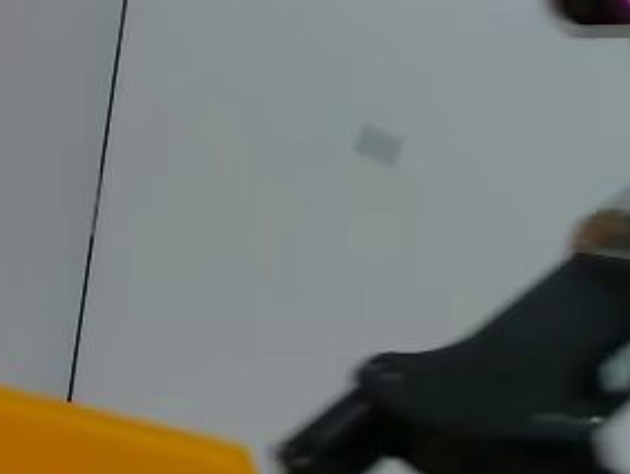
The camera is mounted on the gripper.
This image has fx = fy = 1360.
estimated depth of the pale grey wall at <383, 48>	36.0 inches.
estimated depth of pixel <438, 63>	35.7 inches.
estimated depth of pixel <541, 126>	35.4 inches.
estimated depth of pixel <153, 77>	37.2 inches.
